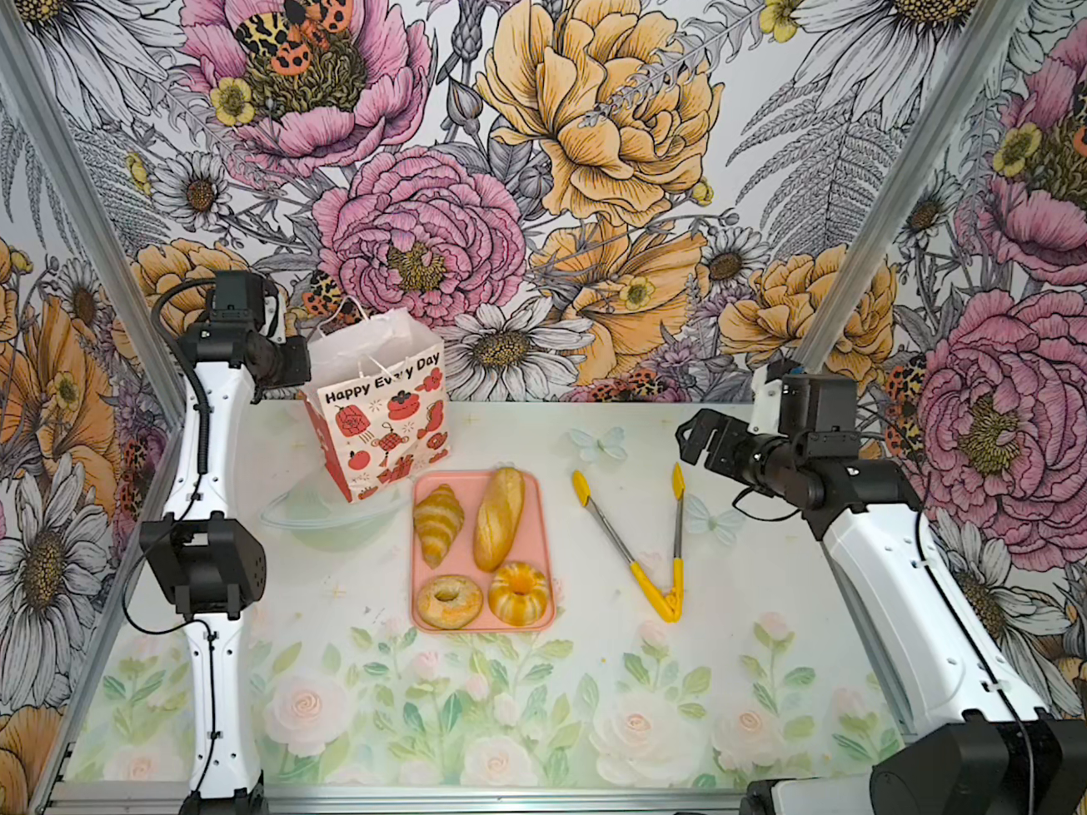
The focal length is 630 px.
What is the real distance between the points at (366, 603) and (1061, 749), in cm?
77.2
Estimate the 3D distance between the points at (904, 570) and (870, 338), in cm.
68.8
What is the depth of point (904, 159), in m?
0.90
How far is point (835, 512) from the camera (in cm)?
53.8
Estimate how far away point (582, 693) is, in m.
0.89
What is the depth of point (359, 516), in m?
1.08
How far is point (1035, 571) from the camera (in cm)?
73.8
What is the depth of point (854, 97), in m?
0.85
